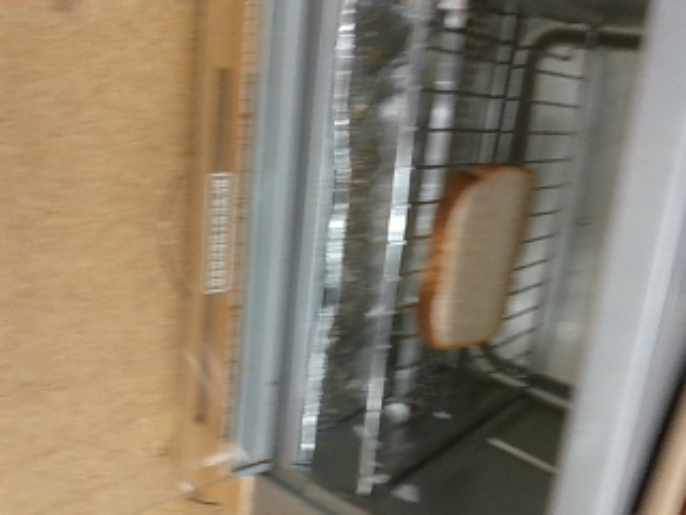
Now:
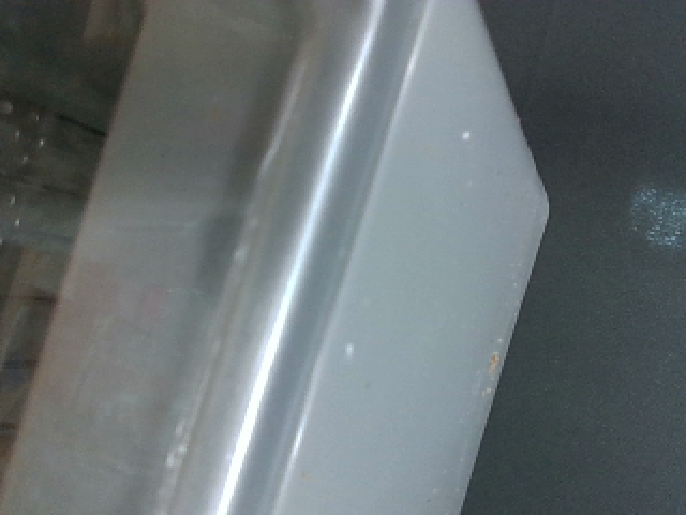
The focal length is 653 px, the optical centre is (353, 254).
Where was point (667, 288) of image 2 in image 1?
out of view
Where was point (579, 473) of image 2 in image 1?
out of view
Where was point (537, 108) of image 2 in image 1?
out of view
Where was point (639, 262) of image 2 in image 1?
out of view
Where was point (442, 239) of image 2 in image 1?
out of view
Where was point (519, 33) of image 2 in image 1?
out of view
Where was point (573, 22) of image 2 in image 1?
out of view
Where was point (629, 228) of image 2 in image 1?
out of view
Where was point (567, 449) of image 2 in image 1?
out of view
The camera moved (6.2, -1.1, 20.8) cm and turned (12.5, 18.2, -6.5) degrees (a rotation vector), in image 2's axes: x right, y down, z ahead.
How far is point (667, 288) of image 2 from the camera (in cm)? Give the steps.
In image 1: out of view, so can't triangulate
Depth by eye ~ 36.1 cm
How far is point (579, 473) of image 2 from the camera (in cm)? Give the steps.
In image 1: out of view, so can't triangulate
Depth by eye ~ 36.1 cm
